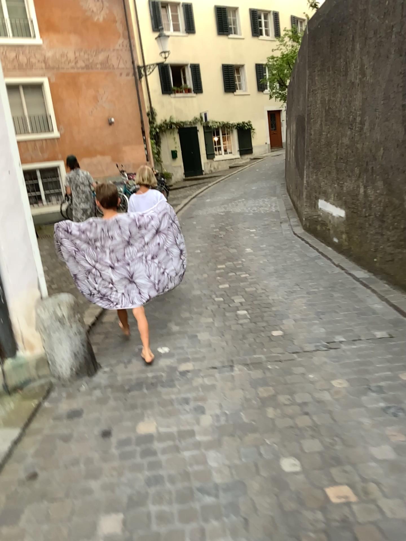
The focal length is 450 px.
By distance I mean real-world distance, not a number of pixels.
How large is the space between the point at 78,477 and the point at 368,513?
1.25m

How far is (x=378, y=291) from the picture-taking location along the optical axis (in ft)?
12.9

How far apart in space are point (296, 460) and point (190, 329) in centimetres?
172

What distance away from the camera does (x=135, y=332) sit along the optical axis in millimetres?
3613

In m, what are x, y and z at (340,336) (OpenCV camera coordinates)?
(0.98, 0.48, 3.21)

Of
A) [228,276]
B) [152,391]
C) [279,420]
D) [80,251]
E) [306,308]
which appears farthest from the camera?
[228,276]

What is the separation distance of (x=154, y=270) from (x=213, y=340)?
71 cm

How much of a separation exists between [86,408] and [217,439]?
2.76 feet

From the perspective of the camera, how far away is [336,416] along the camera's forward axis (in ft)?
7.60

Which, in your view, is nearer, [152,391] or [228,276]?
[152,391]

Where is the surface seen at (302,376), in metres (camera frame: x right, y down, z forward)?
(0.60, 0.65, 2.74)

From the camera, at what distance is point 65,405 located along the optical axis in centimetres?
264

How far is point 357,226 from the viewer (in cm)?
459

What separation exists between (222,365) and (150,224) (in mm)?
1098

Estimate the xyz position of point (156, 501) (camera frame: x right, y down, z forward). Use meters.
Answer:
(-0.20, 0.97, 1.88)

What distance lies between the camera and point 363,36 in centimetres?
426

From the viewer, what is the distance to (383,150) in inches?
157

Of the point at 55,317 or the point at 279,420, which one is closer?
the point at 279,420

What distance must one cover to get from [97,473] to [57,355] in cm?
103

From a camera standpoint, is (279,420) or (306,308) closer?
(279,420)

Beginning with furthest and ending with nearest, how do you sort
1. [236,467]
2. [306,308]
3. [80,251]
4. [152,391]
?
[306,308], [80,251], [152,391], [236,467]

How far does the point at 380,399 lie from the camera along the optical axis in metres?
2.41

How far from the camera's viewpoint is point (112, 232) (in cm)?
304
